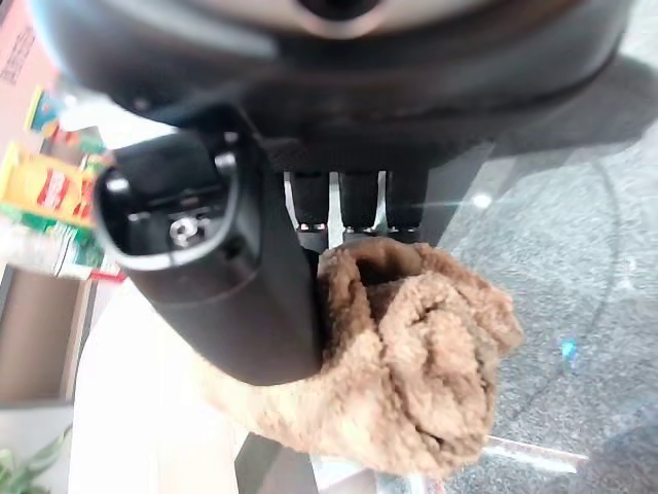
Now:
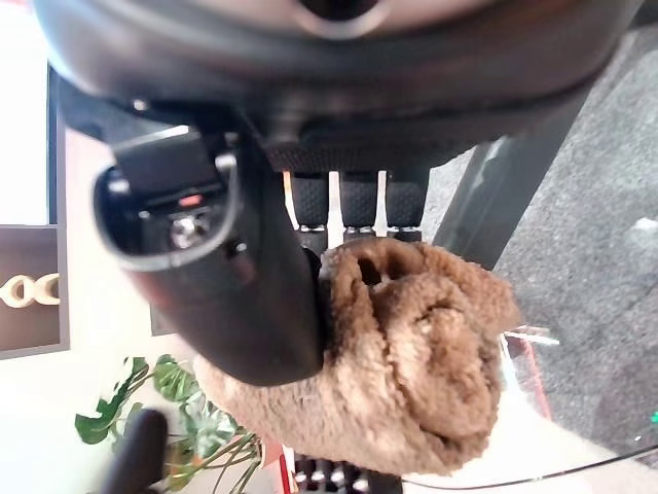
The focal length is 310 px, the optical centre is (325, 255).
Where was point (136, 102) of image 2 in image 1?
moved
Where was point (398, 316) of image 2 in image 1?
moved
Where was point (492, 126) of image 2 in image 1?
on the gripper
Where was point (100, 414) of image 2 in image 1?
out of view
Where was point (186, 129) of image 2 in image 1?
moved
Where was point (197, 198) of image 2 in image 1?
moved
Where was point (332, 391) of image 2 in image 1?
moved
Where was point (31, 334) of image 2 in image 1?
out of view
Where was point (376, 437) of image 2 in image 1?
moved
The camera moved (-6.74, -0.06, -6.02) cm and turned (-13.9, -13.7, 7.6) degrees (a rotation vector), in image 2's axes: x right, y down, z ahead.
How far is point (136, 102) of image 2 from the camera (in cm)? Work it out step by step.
In image 1: it moved, so can't triangulate
Depth by eye ≈ 5.0 cm
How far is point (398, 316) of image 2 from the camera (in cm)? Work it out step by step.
In image 1: it moved, so can't triangulate
Depth by eye ≈ 8.5 cm
